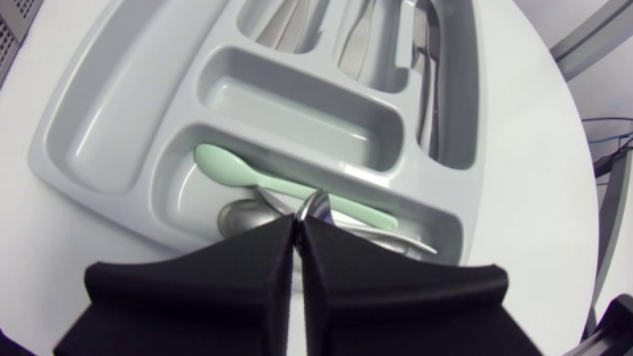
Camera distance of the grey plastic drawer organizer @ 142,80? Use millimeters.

That's 181 millimeters.

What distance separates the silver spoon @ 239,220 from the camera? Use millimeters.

171 millimeters from the camera.

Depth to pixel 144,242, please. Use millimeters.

Estimated at 161 millimeters.

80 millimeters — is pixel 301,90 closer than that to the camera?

No

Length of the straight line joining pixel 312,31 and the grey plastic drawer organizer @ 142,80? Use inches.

My estimate is 5.6 inches.

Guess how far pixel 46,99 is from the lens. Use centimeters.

Close to 15.6 centimeters.

